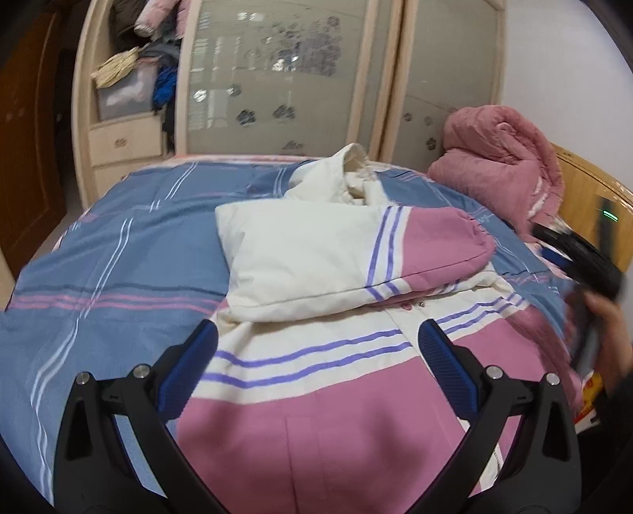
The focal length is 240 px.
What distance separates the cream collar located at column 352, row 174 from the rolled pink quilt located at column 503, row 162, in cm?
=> About 73.3 centimetres.
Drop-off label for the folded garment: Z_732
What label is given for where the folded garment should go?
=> Z_732
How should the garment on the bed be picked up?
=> Pinch a fold of the fabric gently and lift it slowly so it doesn't snag or drag the sheet.
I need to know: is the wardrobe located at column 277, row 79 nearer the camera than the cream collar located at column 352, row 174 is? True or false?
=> False.
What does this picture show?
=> A black gripper with blue pads reaches toward a pink and white garment lying on a bed with a blue sheet, with a wardrobe behind it and a hand holding another black device at the right.
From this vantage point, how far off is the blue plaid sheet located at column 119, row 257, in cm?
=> About 28.7 centimetres.
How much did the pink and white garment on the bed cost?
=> Can't tell from the photo.
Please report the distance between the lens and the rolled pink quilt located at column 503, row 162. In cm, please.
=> About 75.2 centimetres.
